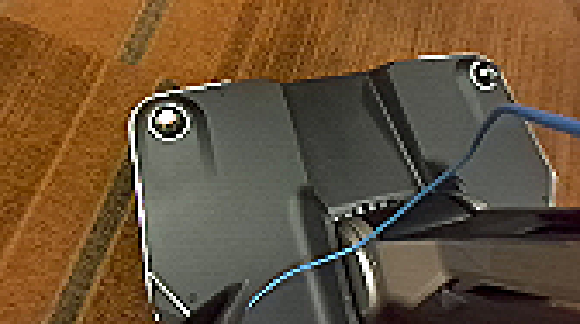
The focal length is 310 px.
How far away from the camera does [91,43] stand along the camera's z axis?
27.47 inches

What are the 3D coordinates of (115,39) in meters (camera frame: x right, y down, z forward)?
(-0.396, -0.280, 0.712)

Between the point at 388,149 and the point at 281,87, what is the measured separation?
20.2 cm

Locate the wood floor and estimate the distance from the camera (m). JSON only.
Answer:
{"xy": [70, 129], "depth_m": 0.657}

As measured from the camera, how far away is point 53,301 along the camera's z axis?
0.59 m

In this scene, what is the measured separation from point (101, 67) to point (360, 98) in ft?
1.84

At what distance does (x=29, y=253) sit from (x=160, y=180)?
1.332ft

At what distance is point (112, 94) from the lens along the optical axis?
0.69 m

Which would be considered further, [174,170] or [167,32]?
[167,32]

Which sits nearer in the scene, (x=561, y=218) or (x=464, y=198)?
(x=561, y=218)

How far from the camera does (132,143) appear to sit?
416 mm

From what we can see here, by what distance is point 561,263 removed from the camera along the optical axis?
175mm

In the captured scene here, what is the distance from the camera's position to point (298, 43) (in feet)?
2.71

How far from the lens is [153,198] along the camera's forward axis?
41.1 cm

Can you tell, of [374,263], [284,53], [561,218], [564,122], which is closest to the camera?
[564,122]

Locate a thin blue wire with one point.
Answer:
(405,208)

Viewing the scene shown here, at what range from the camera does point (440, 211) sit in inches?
14.37

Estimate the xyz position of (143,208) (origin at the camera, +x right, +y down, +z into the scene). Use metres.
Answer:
(-0.188, 0.060, 0.401)

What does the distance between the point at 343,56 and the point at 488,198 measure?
1.721 ft
